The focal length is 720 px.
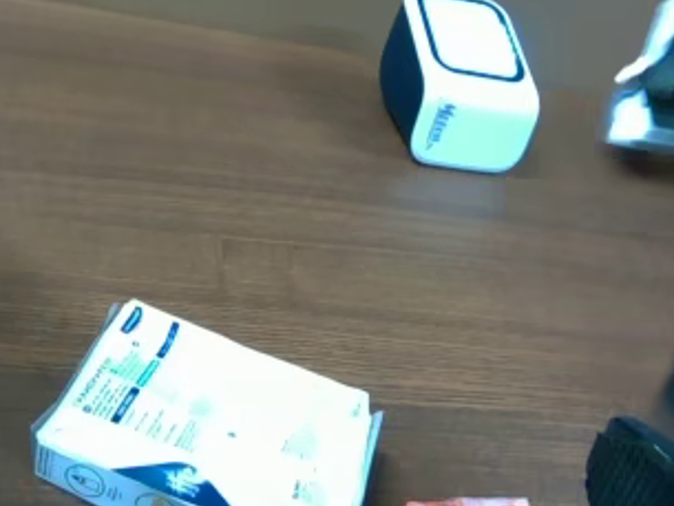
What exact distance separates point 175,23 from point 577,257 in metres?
0.357

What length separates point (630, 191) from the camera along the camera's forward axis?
58.5 cm

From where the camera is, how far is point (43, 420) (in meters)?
0.243

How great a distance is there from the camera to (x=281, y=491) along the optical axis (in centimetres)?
25.1

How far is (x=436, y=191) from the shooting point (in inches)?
19.54

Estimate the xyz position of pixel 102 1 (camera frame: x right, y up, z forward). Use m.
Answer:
(-0.193, 0.209, 0.563)

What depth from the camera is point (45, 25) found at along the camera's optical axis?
514 mm

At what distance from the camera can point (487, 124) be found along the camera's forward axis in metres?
0.504

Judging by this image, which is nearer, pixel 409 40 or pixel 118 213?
pixel 118 213

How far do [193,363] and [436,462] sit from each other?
114 mm

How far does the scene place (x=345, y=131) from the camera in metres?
0.522

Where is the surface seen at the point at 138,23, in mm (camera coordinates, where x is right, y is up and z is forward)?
(-162, 188, 560)

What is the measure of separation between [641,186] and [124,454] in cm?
48.5

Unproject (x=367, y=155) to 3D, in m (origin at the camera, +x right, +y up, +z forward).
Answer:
(0.020, 0.068, 0.506)

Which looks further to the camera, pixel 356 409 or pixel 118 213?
pixel 118 213

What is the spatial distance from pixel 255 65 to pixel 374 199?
17.6 centimetres

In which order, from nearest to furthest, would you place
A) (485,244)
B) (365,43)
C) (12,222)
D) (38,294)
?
(38,294) < (12,222) < (485,244) < (365,43)

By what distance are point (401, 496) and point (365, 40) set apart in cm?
44.2

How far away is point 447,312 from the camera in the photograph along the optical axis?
40.0cm

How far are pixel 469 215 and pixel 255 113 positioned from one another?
0.530ft

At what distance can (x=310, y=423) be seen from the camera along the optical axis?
0.277m

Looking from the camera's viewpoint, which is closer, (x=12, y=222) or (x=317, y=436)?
(x=317, y=436)

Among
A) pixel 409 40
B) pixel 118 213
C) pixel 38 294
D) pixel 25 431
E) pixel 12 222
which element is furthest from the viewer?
pixel 409 40
